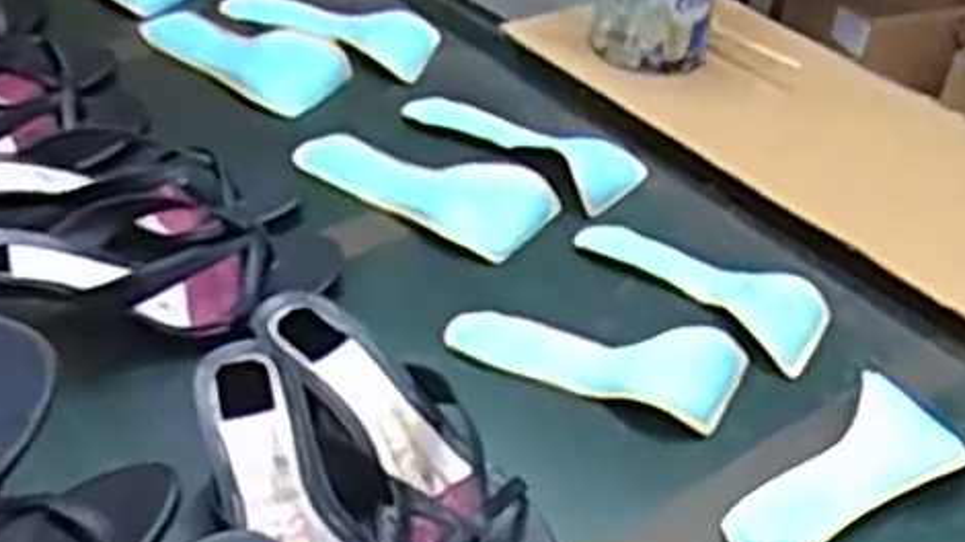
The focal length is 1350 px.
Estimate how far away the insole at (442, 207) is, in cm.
101.0
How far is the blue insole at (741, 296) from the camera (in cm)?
94.7
